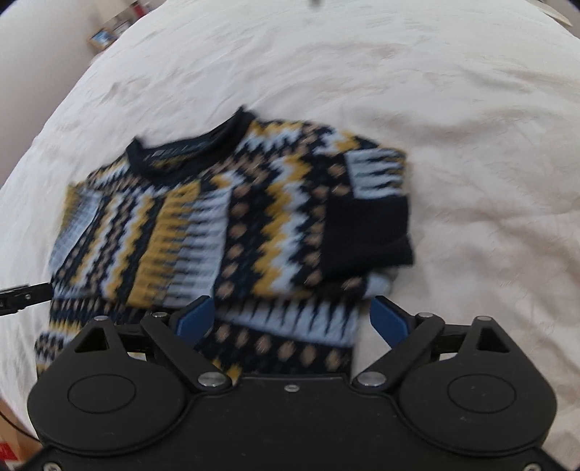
[INFO] depth of the spot at (431, 79) (centimeters): 23.5
[INFO] the spot at (251, 362) observed depth (centimeters): 17.8
[INFO] front-most of the spot at (156, 269), the spot at (459, 287): spot at (459, 287)
[INFO] depth to the small patterned sweater at (232, 232) (centimeters): 21.1
